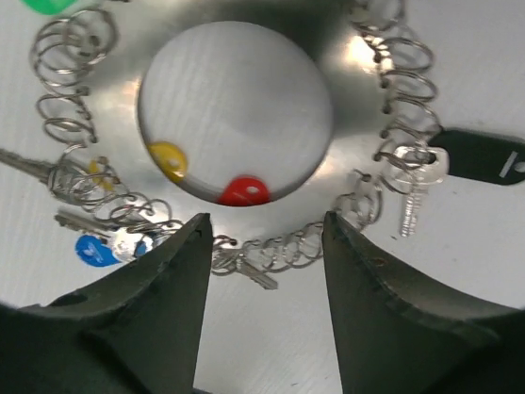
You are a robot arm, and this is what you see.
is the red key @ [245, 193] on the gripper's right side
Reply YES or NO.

NO.

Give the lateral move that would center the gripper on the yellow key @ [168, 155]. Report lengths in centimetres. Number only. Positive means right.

-4.7

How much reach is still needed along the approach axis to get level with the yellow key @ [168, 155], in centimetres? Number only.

4.8

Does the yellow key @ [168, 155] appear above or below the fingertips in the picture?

Above.

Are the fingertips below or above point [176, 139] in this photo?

Below.

